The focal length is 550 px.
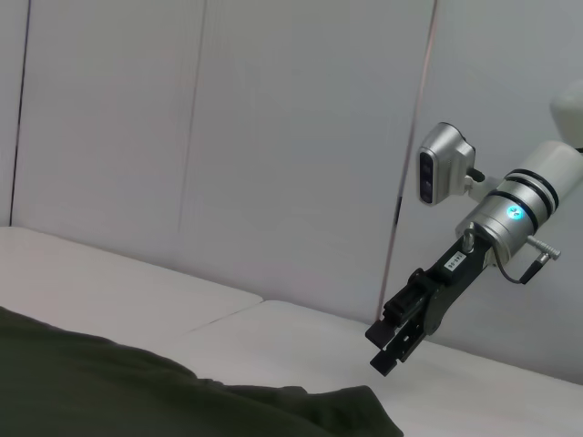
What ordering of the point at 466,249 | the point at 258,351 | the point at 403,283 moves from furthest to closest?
1. the point at 403,283
2. the point at 258,351
3. the point at 466,249

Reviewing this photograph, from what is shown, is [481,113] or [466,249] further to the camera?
[481,113]

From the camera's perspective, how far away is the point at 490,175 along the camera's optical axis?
0.742 metres

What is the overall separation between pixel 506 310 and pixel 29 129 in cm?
89.9

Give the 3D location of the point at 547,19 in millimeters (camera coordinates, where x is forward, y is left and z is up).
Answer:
(706, -331, 256)

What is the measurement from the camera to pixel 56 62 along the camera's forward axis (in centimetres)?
103.6

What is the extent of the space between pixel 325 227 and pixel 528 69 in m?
0.347

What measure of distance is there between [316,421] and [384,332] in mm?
108

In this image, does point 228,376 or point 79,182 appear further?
point 79,182

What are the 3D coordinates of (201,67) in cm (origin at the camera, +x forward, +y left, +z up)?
(92.1, 13.8, 25.6)

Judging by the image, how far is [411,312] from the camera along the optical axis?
1.681 feet

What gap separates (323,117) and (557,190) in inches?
14.93

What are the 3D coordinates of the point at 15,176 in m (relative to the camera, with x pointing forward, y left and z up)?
(1.094, 0.528, 0.090)

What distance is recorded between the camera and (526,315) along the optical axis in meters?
0.740

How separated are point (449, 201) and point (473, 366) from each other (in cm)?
22.0

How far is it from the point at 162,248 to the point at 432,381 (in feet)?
1.727

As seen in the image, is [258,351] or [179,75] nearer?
[258,351]

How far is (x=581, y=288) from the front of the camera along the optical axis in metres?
0.714

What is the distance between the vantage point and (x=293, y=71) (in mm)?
854

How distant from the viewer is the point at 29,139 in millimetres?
1075

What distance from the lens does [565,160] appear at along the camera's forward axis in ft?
1.825

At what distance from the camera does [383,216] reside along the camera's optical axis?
808 millimetres

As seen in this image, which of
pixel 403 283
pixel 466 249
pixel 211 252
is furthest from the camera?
pixel 211 252
